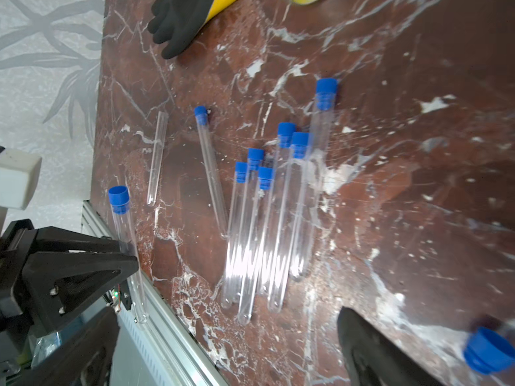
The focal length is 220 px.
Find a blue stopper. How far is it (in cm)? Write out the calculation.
Position in the image: (117, 193)
Edges: (118, 186), (120, 214)
Apparent span = sqrt((120 - 118)**2 + (214 - 186)**2) = 28 px
Physical span ~ 2.3 cm
Distance = focal length * physical span / apparent span = 220 * 2.3 / 28 = 18.1 cm
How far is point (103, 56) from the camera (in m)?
0.574
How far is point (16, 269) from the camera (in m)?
0.158
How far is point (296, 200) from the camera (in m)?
0.203
